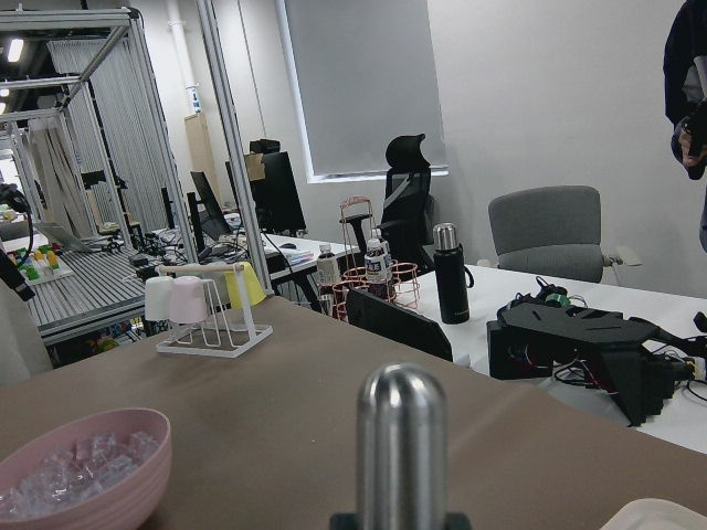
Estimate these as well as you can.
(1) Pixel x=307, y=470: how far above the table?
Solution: roughly 0.000 m
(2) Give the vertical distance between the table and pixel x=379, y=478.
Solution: roughly 0.315 m
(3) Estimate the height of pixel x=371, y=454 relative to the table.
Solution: roughly 0.319 m
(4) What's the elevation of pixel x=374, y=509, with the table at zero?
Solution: roughly 0.310 m
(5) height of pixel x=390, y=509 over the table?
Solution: roughly 0.311 m
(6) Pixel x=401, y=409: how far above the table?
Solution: roughly 0.327 m
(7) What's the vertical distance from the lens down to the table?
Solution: roughly 0.383 m
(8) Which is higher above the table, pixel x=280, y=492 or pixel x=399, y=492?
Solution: pixel x=399, y=492
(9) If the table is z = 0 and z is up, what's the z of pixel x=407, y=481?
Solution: roughly 0.315 m
